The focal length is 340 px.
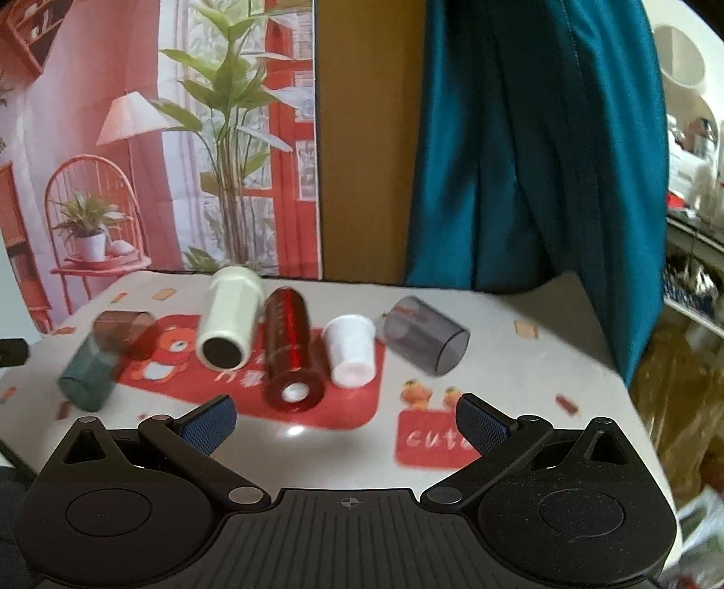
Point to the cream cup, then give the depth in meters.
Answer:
[227, 317], 0.395 meters

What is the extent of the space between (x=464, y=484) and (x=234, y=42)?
0.868 meters

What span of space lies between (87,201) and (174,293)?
53.1 cm

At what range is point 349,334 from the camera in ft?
1.278

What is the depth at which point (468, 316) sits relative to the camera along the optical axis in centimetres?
52.3

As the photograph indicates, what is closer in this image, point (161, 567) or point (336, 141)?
point (161, 567)

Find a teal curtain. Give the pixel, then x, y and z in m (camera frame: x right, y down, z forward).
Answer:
[520,159], at (0.234, -0.216, 0.384)

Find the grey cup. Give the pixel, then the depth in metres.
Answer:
[425,335], 0.406 metres

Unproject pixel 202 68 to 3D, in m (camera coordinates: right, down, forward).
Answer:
(-0.343, -0.579, 0.574)

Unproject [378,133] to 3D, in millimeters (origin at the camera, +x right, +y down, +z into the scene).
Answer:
(53, -336, 555)

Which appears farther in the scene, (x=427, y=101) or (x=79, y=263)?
(x=79, y=263)

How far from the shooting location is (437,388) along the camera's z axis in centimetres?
38.7

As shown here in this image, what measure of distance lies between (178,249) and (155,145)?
297mm

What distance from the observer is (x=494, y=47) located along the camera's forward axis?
0.316 meters

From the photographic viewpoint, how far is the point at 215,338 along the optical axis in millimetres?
377

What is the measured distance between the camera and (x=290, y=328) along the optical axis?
398mm

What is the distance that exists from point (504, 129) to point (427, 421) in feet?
1.289

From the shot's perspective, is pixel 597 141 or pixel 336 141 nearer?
pixel 597 141

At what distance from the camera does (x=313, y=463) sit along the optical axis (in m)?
0.303

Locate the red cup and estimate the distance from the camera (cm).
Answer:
(291, 350), 36.0 cm

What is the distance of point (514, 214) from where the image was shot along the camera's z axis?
0.462 meters
